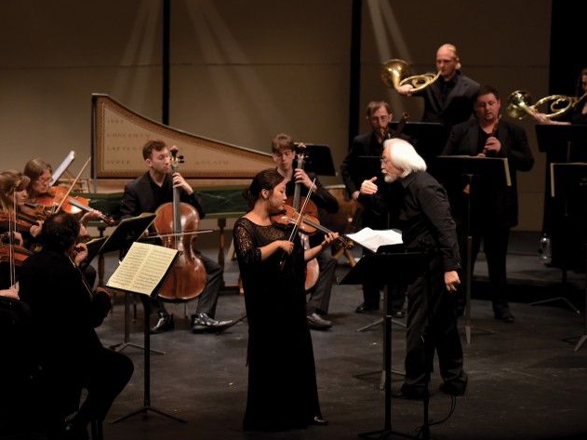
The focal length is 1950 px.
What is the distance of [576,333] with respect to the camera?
45.5 feet

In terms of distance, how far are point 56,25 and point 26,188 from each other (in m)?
7.35

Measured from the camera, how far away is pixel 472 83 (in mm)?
15382

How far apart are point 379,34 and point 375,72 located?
0.42 metres

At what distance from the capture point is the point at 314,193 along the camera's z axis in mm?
13924

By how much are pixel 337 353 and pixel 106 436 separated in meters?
3.45

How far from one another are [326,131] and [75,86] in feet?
9.64

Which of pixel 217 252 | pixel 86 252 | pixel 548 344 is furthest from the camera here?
pixel 217 252

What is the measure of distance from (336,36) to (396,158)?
35.7 feet

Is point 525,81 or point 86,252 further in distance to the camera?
point 525,81

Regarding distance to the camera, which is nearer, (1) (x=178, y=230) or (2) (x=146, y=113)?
(1) (x=178, y=230)

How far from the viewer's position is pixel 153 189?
13.8 metres

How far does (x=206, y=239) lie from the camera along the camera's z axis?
21117mm

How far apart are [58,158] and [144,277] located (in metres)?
10.7

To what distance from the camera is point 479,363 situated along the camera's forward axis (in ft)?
40.2

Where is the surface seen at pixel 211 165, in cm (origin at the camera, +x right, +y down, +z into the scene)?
(-67, -45, 1589)

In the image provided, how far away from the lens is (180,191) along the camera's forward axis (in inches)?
540

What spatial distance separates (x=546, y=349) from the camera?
1297 centimetres

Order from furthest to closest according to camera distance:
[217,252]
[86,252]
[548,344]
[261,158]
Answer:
1. [217,252]
2. [261,158]
3. [548,344]
4. [86,252]

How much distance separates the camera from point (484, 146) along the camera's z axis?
14428 mm

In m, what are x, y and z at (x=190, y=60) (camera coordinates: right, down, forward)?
(-1.10, -1.70, 20.81)

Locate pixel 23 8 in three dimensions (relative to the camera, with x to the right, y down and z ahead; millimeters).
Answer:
(-2702, -2115, 19494)

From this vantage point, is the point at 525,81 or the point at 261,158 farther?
the point at 525,81
